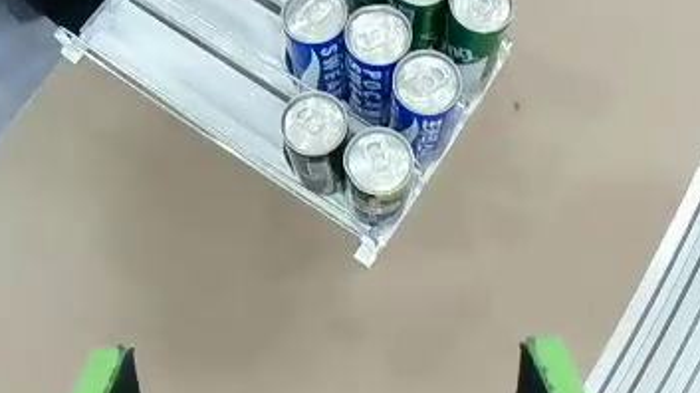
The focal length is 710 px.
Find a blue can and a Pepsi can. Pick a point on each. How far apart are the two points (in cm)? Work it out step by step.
Blue can: at (316, 12), depth ~ 55.1 cm
Pepsi can: at (427, 78), depth ~ 52.5 cm
Offset in the image plane ~ 9.8 cm
Depth offset = 55.1 - 52.5 = 2.6 cm
Distance = sqrt(offset in the image plane**2 + depth offset**2) = sqrt(9.8**2 + 2.6**2) = 10.1 cm
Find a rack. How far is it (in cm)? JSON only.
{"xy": [189, 28], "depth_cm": 70.2}
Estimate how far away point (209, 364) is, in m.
0.60
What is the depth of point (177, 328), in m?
0.61
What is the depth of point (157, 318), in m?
0.61
